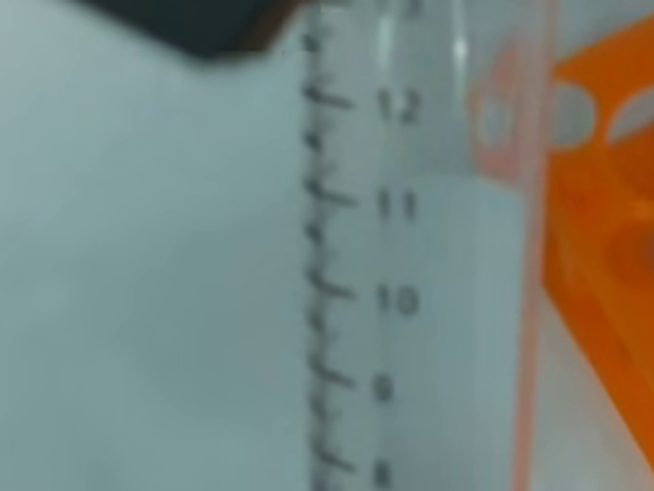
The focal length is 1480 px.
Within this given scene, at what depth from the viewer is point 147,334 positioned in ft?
1.061

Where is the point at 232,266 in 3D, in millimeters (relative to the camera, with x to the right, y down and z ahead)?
(-21, 5, 325)

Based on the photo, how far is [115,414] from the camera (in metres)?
0.321

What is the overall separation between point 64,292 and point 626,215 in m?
0.130

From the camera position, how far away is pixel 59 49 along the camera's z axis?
33.8 centimetres

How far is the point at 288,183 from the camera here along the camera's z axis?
1.078ft

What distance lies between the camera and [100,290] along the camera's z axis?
1.069ft

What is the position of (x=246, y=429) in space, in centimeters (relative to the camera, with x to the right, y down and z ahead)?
(-1.7, 4.0, 31.9)

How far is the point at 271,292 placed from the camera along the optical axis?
324 mm

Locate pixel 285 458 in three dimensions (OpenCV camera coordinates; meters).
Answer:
(-0.009, 0.046, 0.318)

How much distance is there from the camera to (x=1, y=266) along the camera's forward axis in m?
0.329

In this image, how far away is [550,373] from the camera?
0.337 meters

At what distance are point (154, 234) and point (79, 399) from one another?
0.040 meters

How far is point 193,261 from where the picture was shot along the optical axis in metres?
0.326
